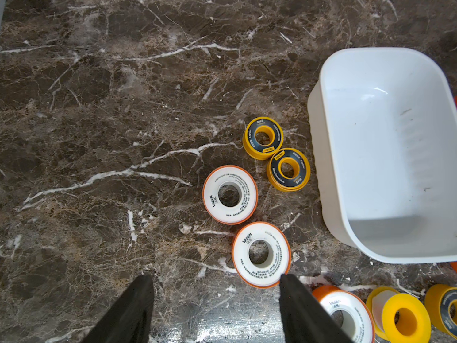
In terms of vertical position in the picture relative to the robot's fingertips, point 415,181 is further up.
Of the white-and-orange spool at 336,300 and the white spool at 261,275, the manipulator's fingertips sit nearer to the white spool.
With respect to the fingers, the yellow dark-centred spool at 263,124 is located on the right.
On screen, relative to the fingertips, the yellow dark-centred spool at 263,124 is higher.
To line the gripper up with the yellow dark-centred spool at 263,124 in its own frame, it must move 0.2 inches up.
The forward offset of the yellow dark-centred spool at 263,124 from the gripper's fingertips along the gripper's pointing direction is 8.9 inches.
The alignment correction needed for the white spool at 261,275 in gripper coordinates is 2.2 inches right and 5.2 inches down.
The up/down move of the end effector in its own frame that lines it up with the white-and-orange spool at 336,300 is 6.0 inches down.
